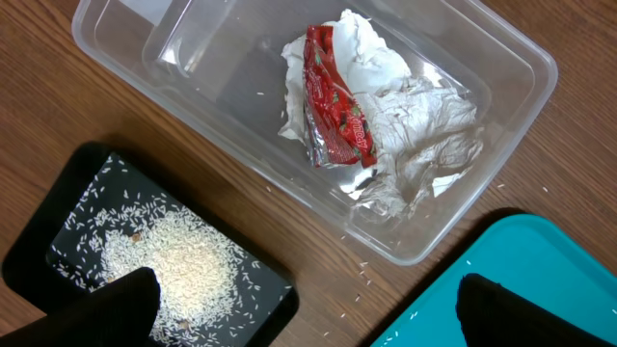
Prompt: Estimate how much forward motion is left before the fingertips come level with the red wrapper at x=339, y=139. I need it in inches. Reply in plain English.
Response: The red wrapper at x=339, y=139 lies ahead of the gripper tips, along the gripper axis, by 7.7 inches.

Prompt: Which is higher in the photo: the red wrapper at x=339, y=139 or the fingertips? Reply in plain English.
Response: The red wrapper at x=339, y=139 is higher in the photo.

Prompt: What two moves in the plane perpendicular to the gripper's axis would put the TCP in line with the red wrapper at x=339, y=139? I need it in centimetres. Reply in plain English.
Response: The alignment correction needed for the red wrapper at x=339, y=139 in the tool frame is 2.7 centimetres right and 2.3 centimetres down.

